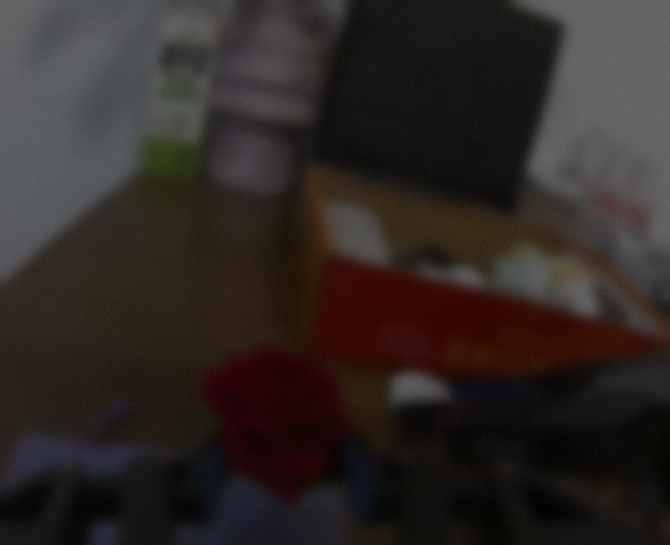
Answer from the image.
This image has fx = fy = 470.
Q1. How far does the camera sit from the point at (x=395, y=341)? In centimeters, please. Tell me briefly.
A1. Approximately 28.2 centimetres.

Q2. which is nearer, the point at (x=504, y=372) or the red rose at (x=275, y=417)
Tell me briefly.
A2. Closer: the red rose at (x=275, y=417)

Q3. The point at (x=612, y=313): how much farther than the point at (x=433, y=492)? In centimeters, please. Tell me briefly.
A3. Estimated 34.0 centimetres.

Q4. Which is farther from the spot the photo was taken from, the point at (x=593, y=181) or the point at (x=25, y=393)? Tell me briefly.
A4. That's the point at (x=593, y=181).

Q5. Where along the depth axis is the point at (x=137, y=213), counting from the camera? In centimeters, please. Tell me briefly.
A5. The point at (x=137, y=213) sits about 42.9 centimetres away.

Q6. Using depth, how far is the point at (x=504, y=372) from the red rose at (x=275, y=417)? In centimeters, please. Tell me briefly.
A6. It's about 22.8 centimetres.

